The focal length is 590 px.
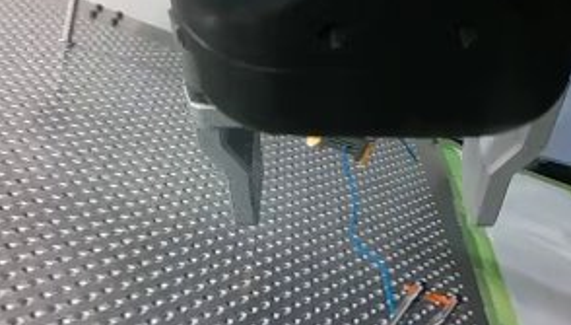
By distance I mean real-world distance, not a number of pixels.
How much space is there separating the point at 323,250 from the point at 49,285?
0.890ft

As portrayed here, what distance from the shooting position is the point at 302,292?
21.80 inches

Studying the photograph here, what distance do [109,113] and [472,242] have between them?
1.542ft

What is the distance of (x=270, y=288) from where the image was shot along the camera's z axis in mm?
544

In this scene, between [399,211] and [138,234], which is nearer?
[138,234]

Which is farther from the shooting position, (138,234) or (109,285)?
(138,234)

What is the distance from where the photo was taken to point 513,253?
30.37 inches

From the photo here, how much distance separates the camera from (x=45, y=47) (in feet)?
2.460

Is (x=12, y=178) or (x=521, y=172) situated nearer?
(x=12, y=178)

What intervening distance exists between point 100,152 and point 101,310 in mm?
206

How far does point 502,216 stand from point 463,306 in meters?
0.263

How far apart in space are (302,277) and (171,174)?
17.9 centimetres

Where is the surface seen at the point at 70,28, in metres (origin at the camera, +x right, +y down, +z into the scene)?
(-0.268, -0.167, 0.764)

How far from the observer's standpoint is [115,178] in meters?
0.594

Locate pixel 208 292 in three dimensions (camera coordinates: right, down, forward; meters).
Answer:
(-0.066, 0.113, 0.513)

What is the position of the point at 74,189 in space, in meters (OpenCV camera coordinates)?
(-0.194, 0.025, 0.560)

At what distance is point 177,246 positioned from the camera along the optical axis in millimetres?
547

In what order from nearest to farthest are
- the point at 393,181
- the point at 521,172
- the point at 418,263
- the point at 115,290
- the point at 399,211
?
the point at 115,290 → the point at 418,263 → the point at 399,211 → the point at 393,181 → the point at 521,172

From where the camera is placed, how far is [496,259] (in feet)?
2.410

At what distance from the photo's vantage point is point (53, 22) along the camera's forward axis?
2.660 ft

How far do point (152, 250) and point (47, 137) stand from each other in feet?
0.577

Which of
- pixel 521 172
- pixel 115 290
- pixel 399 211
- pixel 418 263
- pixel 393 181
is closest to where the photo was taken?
pixel 115 290

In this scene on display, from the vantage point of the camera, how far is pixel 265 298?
0.532 meters
